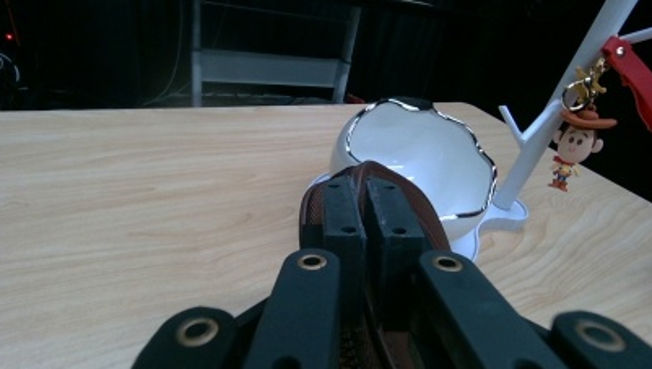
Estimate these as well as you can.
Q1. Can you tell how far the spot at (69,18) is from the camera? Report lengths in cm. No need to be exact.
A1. 140

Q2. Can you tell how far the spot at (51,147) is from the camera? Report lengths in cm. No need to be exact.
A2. 35

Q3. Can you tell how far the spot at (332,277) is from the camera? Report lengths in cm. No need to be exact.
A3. 7

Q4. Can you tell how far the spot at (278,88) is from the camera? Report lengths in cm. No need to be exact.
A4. 223

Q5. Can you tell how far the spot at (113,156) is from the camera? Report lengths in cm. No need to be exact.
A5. 35

